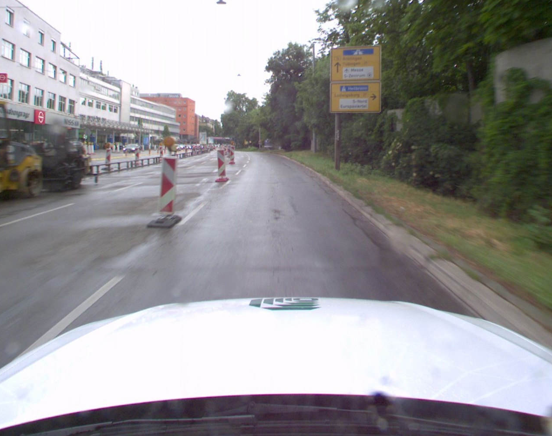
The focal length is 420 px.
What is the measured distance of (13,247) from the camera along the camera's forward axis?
654cm

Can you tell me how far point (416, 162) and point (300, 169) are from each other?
29.1 feet

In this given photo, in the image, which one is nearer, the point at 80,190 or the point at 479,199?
the point at 479,199

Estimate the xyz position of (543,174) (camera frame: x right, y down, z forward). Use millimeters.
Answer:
(5106, -840, 7977)

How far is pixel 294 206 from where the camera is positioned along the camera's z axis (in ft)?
32.6

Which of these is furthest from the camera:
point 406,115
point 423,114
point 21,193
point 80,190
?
point 406,115

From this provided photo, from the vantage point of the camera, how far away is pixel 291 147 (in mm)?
55671

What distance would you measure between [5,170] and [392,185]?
11219 millimetres

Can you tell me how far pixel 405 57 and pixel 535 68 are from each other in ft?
54.8

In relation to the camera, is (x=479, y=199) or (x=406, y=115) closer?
(x=479, y=199)

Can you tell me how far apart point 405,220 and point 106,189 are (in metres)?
10.6

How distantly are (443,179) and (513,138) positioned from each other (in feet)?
18.3

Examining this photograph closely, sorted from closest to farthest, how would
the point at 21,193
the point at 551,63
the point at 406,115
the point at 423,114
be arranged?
the point at 551,63
the point at 21,193
the point at 423,114
the point at 406,115

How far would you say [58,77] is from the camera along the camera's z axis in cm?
5666

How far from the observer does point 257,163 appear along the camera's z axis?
2973 cm

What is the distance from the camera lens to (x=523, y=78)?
8215 mm

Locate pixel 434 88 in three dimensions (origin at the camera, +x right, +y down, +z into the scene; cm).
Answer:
(910, -734, 2318)

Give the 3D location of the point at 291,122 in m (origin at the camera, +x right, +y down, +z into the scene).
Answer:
(2.14, -13.05, 56.23)

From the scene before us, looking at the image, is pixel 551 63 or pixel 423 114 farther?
pixel 423 114

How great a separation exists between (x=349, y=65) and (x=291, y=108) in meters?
30.9

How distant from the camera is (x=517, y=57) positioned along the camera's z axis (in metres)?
8.35

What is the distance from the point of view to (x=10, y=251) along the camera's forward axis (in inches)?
246

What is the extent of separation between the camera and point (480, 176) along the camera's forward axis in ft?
30.4
